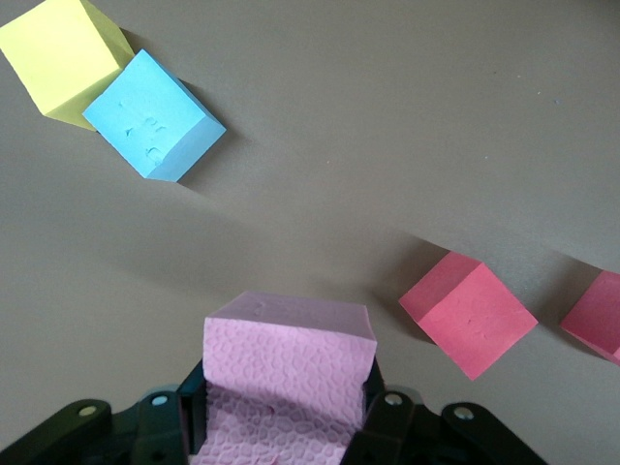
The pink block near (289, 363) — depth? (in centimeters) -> 11.9cm
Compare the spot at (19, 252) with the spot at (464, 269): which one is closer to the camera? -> The spot at (464, 269)
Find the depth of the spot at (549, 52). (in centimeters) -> 29.5cm
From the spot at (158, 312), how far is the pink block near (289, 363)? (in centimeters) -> 24.2cm
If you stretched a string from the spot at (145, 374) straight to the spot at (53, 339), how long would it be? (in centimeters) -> 8.7cm
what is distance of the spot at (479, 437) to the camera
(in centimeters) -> 8.4cm
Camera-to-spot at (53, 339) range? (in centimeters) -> 32.9cm
